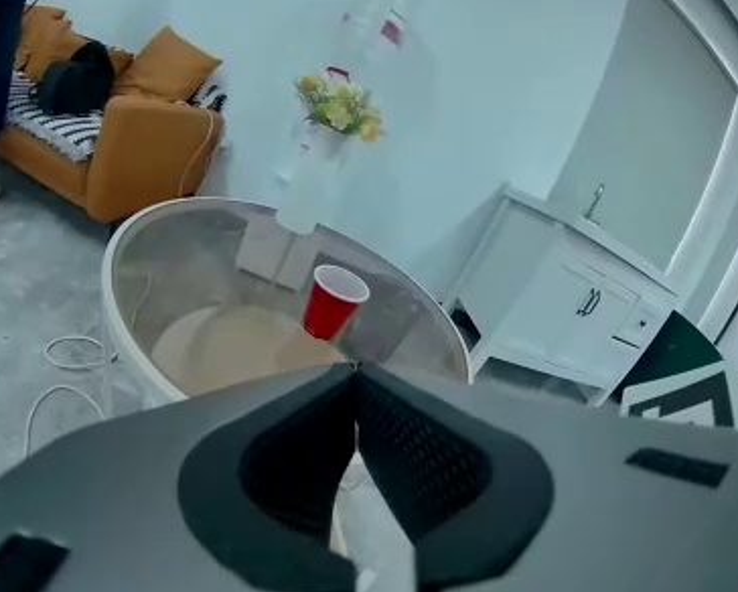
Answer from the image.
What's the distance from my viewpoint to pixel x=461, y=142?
around 1248 mm
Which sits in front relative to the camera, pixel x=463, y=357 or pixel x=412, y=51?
pixel x=463, y=357
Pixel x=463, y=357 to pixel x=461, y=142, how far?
around 1102 mm
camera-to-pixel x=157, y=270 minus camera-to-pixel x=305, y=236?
around -304 mm
